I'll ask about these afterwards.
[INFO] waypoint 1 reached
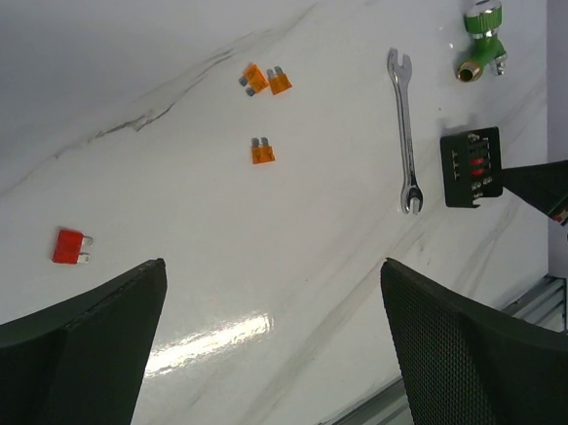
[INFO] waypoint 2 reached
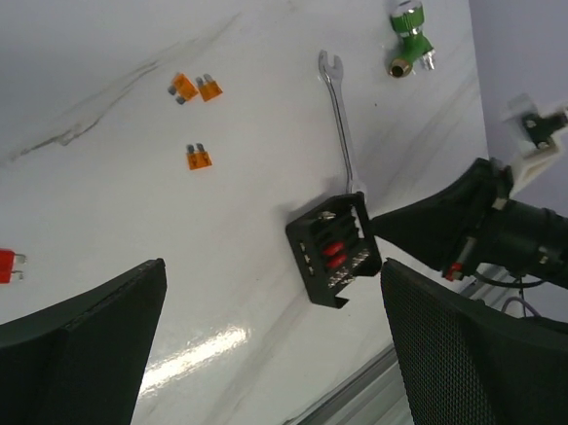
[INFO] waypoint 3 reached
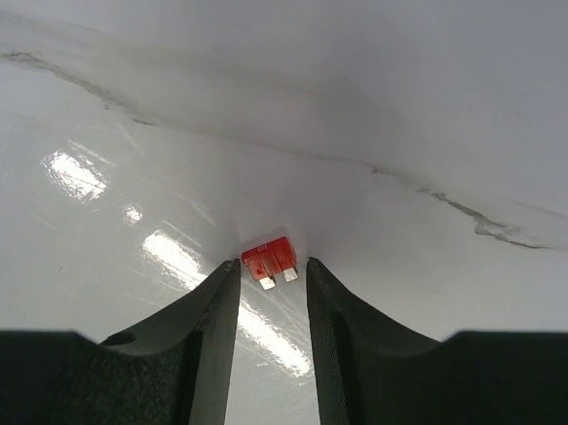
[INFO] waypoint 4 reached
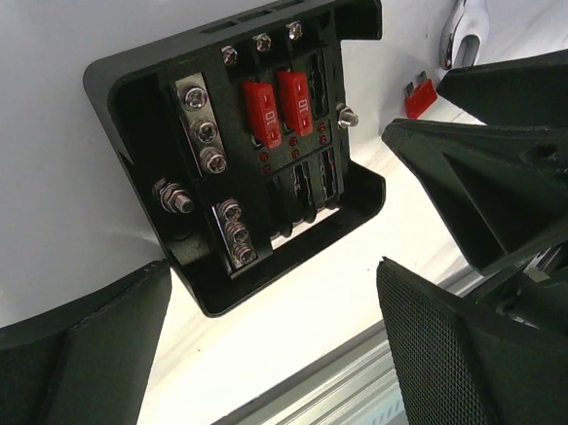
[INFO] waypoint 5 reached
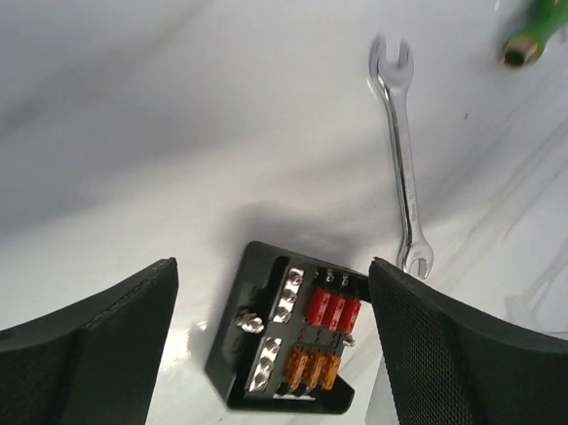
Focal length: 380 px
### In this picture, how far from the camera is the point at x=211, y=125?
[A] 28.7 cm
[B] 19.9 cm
[B] 19.9 cm

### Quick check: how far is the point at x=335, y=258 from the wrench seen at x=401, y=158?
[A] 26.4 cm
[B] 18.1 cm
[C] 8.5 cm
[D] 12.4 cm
[C] 8.5 cm

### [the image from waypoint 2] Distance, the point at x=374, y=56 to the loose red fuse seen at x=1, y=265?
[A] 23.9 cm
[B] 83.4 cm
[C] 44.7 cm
[C] 44.7 cm

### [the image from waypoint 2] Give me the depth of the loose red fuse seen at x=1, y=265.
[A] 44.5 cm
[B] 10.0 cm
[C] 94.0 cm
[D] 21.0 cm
[D] 21.0 cm

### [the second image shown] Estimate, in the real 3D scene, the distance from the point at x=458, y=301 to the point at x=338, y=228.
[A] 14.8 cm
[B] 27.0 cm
[B] 27.0 cm

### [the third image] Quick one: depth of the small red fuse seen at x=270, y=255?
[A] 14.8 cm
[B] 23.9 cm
[A] 14.8 cm

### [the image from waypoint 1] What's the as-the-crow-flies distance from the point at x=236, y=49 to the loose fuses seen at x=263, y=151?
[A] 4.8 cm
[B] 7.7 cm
[B] 7.7 cm

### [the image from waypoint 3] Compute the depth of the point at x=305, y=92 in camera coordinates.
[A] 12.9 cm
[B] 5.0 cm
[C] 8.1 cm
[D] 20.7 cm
[A] 12.9 cm

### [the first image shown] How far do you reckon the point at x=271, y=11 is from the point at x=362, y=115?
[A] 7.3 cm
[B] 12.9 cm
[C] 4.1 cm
[B] 12.9 cm

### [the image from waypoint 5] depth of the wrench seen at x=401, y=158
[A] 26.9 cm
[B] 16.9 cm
[A] 26.9 cm

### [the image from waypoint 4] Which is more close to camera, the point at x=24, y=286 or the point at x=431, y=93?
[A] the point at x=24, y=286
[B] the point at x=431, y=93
[A] the point at x=24, y=286

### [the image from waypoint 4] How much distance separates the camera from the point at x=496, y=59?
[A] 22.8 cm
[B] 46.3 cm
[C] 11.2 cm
[A] 22.8 cm

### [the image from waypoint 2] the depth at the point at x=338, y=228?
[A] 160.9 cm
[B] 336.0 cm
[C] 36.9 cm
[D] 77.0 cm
[C] 36.9 cm

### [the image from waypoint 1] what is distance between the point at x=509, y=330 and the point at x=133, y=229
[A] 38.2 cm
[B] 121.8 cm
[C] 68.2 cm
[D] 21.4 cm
[D] 21.4 cm

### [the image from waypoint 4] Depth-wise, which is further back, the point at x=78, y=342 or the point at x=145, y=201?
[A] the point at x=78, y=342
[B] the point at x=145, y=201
[B] the point at x=145, y=201

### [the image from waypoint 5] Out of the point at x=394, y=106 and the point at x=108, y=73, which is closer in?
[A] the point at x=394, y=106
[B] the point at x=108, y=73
[B] the point at x=108, y=73

